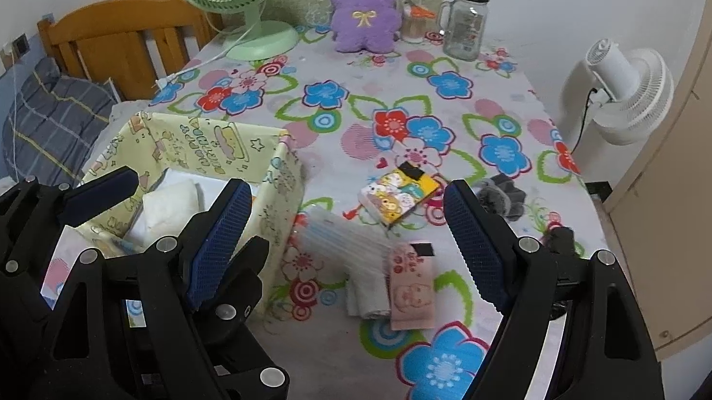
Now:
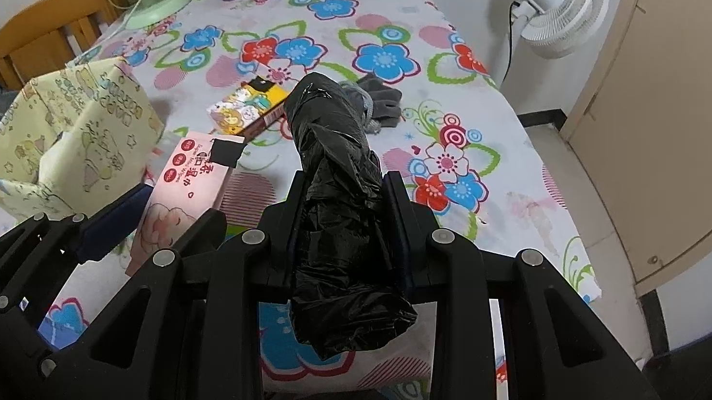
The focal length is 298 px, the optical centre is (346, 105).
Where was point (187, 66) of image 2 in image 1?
[315, 126]
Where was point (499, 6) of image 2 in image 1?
[576, 85]
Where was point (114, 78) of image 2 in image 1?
[283, 156]
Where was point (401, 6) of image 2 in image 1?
[510, 93]
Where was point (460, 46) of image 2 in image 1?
[559, 143]
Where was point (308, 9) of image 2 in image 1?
[428, 82]
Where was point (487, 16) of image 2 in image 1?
[563, 94]
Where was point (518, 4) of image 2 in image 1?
[596, 91]
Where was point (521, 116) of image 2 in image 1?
hidden
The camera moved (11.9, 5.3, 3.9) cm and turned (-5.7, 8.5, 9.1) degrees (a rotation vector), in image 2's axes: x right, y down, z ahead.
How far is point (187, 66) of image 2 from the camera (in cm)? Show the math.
Same point in image 1: (315, 126)
Lens distortion: too large to triangulate
Depth by eye: about 36.9 cm
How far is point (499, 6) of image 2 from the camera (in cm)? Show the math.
Same point in image 1: (576, 85)
Lens distortion: too large to triangulate
Depth by eye: about 76.3 cm
